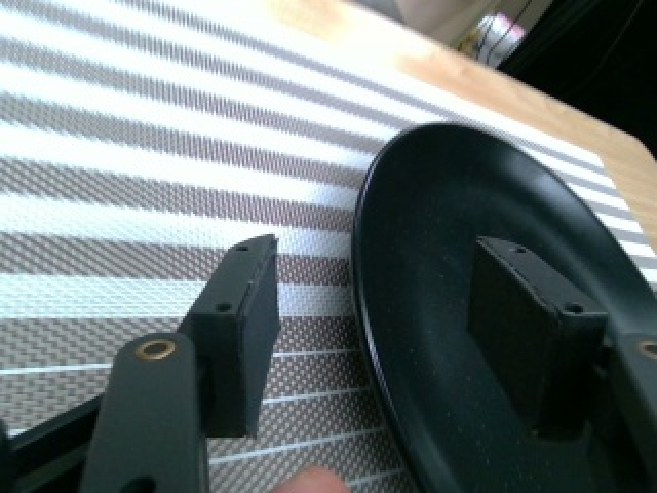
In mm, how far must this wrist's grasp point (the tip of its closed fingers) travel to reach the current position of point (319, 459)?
55

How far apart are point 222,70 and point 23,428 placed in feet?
0.452

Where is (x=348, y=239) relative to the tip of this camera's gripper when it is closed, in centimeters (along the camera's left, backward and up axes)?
(0.4, -5.7, 1.0)

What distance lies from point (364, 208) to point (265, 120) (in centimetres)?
6.0

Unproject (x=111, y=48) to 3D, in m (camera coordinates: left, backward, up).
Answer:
(0.074, -0.152, 0.067)

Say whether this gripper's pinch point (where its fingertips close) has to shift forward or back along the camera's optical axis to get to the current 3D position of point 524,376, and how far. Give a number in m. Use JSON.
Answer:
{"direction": "back", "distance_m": 0.035}

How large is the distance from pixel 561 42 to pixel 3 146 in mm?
1671

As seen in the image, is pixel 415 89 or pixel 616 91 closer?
pixel 415 89

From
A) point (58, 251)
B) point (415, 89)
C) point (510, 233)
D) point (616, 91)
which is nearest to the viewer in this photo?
point (58, 251)

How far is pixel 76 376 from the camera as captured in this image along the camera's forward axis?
103 millimetres

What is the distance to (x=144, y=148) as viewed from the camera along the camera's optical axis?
0.461 ft

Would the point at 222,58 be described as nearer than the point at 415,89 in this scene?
Yes

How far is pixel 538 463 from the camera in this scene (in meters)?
0.162

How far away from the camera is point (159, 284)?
123mm

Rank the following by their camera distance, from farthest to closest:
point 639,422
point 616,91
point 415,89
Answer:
1. point 616,91
2. point 415,89
3. point 639,422

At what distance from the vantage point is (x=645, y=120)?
1272 mm

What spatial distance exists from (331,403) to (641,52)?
1619 mm

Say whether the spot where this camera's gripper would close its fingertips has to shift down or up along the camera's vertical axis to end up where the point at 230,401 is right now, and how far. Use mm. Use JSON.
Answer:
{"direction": "down", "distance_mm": 17}

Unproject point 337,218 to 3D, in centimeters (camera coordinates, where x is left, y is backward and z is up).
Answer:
(-0.4, -17.3, 1.1)

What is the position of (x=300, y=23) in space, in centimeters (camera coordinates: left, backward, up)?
(1.4, -22.5, 11.2)

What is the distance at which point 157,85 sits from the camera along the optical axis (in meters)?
0.155

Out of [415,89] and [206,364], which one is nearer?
[206,364]

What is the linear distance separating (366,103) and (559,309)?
173 mm

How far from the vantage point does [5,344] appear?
0.323 ft

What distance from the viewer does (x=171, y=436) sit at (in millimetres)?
49

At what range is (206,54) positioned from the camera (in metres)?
0.176
